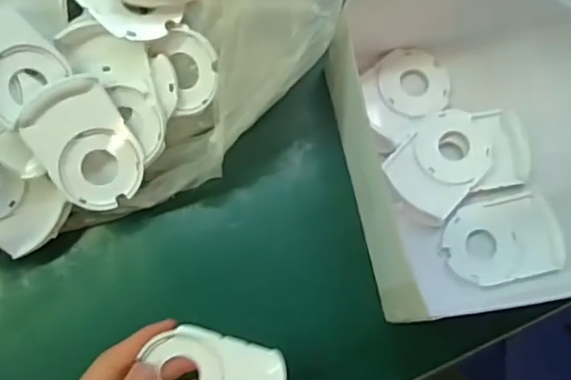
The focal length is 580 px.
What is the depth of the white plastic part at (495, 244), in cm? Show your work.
Edge pixels: (444, 253), (559, 225)
Real size ~ 8.4 cm
Size in the image = sqrt((559 - 444)**2 + (253 - 225)**2) = 118 px
Depth = focal length * real size / size in the image = 580 * 8.4 / 118 = 41.3 cm
